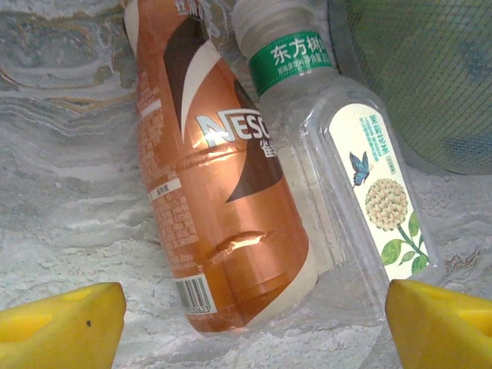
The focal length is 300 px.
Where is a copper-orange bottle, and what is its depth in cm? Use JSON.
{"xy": [234, 241], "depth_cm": 9.9}
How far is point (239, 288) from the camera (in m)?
0.10
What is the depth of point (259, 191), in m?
0.11
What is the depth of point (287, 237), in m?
0.11
